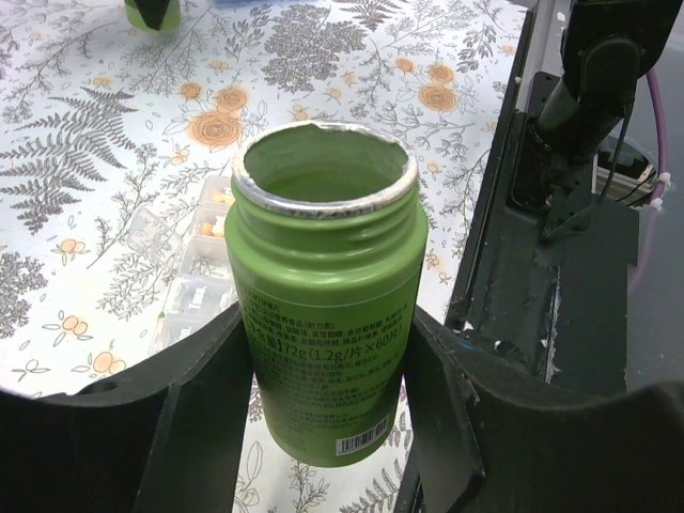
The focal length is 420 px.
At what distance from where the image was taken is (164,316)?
27.8 cm

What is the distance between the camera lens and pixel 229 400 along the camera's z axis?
10.8 cm

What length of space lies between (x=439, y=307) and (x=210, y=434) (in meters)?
0.236

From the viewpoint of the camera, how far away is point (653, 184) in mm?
389

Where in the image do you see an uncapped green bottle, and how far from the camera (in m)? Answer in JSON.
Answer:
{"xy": [326, 267], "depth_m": 0.085}

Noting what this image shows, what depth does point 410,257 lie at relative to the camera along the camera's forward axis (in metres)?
0.091

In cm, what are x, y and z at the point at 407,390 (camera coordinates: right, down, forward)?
(2.3, 4.0, 12.9)

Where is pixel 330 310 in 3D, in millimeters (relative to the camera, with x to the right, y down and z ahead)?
(-1, 11, 89)

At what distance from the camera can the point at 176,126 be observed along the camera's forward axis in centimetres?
36.4

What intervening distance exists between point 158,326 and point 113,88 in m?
0.242

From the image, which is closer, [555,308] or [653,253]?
[555,308]

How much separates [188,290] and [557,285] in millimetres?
272

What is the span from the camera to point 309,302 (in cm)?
8.8

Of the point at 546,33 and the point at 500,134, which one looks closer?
the point at 500,134

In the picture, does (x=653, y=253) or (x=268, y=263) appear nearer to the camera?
(x=268, y=263)

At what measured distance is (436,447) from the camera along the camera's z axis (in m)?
0.095

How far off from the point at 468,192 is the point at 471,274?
0.079 metres

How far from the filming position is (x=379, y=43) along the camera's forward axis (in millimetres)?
456
